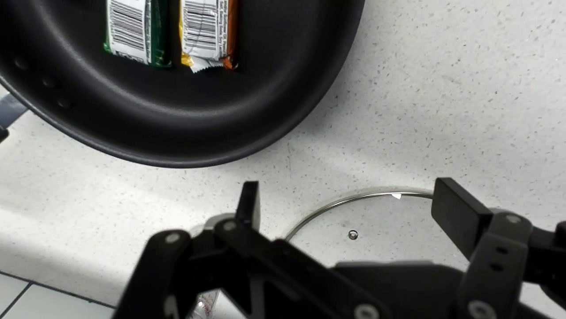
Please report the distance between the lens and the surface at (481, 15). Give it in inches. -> Measured from the camera, the surface at (481, 15) is 9.7in away.
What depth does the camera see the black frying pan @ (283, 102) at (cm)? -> From where the picture was taken, the black frying pan @ (283, 102) is about 26.6cm away.
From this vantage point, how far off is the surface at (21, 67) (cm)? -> Along the camera's viewing axis, the surface at (21, 67) is 24.8cm out.
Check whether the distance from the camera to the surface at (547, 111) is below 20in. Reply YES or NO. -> YES
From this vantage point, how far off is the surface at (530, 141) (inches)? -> The range from the camera to the surface at (530, 141) is 11.6in.
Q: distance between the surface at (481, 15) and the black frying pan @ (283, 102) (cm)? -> The surface at (481, 15) and the black frying pan @ (283, 102) are 16.5cm apart.
